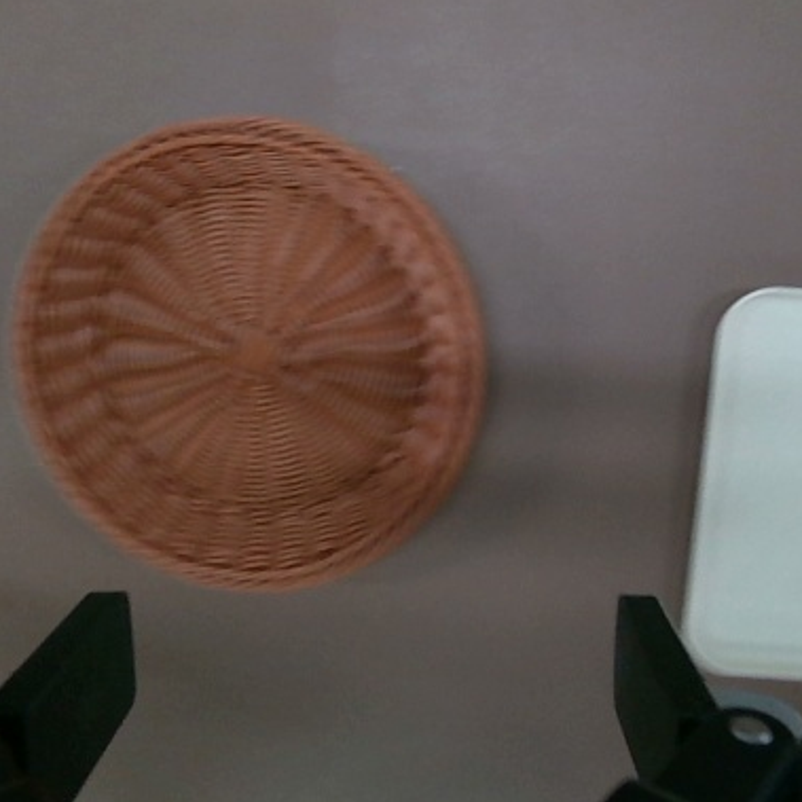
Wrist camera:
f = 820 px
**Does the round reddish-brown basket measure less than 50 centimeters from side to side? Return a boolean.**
True

